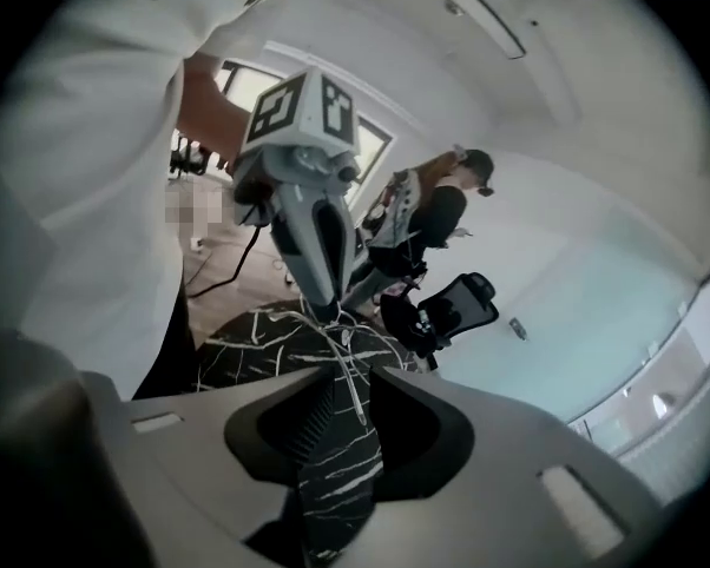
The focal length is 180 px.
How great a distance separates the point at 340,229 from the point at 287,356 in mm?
407

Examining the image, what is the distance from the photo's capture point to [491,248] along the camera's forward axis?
1.557m

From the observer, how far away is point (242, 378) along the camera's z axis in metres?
0.341

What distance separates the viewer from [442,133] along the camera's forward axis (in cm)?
203.5

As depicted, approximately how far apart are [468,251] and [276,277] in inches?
81.83

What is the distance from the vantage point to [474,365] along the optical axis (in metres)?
1.362

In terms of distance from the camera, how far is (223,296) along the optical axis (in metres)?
1.190

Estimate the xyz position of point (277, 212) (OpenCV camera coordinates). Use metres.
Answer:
(-0.058, -0.054, 0.122)

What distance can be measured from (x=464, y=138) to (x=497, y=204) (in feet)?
4.635

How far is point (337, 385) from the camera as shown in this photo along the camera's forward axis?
0.456 m

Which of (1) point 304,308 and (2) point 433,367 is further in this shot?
(2) point 433,367

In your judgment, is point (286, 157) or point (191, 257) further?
point (191, 257)

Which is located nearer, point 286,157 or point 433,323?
point 286,157

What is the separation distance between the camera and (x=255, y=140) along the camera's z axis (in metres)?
0.095

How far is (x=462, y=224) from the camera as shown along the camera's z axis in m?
1.954

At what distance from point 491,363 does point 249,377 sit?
174.0 centimetres

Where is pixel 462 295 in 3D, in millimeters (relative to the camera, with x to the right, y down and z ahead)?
(954, 102, 1427)

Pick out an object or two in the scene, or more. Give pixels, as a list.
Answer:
- person (432, 219)
- glasses (357, 407)
